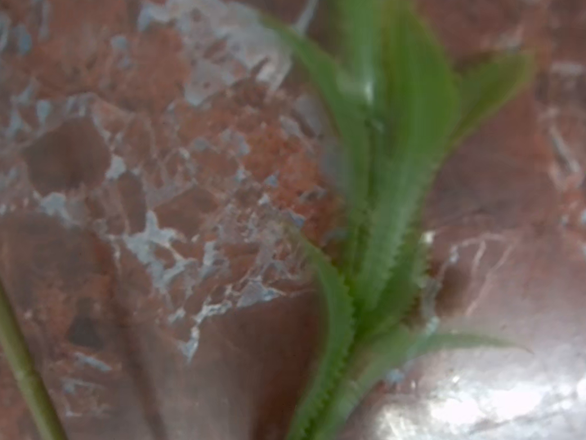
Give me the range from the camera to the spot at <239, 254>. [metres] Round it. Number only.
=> 0.08
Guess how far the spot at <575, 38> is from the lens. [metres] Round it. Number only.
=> 0.07
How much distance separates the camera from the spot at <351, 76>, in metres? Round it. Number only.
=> 0.08
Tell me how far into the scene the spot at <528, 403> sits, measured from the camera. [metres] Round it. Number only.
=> 0.08
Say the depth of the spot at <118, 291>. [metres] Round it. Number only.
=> 0.09
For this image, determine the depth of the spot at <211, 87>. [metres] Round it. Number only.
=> 0.08
